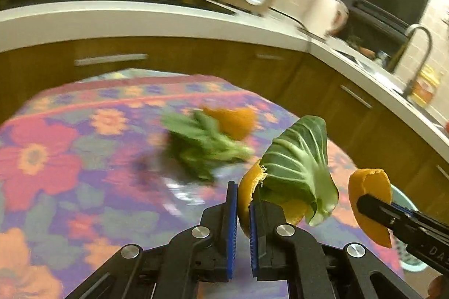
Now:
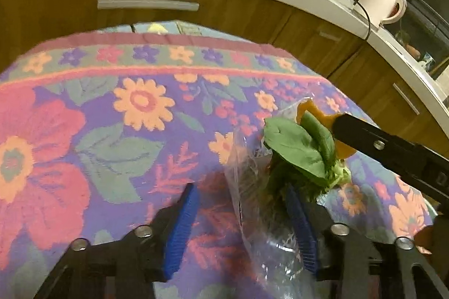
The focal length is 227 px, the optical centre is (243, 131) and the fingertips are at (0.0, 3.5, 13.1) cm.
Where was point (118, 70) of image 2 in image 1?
[94, 104]
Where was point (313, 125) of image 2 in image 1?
[198, 115]
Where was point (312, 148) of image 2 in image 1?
[199, 128]
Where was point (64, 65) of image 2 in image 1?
[61, 104]
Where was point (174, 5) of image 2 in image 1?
[128, 57]
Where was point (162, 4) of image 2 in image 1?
[120, 58]
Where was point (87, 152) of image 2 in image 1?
[78, 148]
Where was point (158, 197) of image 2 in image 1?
[116, 166]
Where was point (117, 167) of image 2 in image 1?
[94, 154]
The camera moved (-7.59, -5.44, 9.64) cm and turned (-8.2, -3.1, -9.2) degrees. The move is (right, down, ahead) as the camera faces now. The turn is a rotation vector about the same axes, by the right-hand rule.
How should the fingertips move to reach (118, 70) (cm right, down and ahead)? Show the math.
Same point in image 1: (94, 104)
Lens distortion: too large to triangulate
Estimated depth: about 17.4 cm
Right of the camera: about -11.1 cm
Down from the camera: about -5.4 cm
Offset = (right, down, depth) - fingertips = (-11.1, -5.4, 17.4) - (0.0, 3.5, 13.1) = (-11.1, -8.9, 4.3) cm
Is that point where the fingertips would close? no
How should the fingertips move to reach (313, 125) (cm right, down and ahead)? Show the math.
Same point in image 1: (198, 115)
Lens distortion: small
Without the rotation = (198, 115) rotated by (8.2, 3.1, 9.2) degrees = (216, 76)
Shift in x = 216 - 313 = -97 px
Pixels from centre = 216 - 243 = -27 px
Depth = (focal length * move right - pixels from centre * move ahead) / shift = (227 * (-7.59) - (-27) * 9.64) / (-97) = (-1722.93 - (-260.28)) / (-97) = -1462.65 / (-97) = 15.1 cm
Right of the camera = (x - centre x) * depth / focal length = (313 - 243) * 15.1 / 227 = 4.7 cm
Down from the camera = (y - centre y) * depth / focal length = (125 - 131) * 15.1 / 227 = -0.4 cm
Offset = (right, down, depth) - fingertips = (4.7, -0.4, 15.1) - (0.0, 3.5, 13.1) = (4.7, -3.9, 2.0) cm
Is that point where the fingertips would close? no
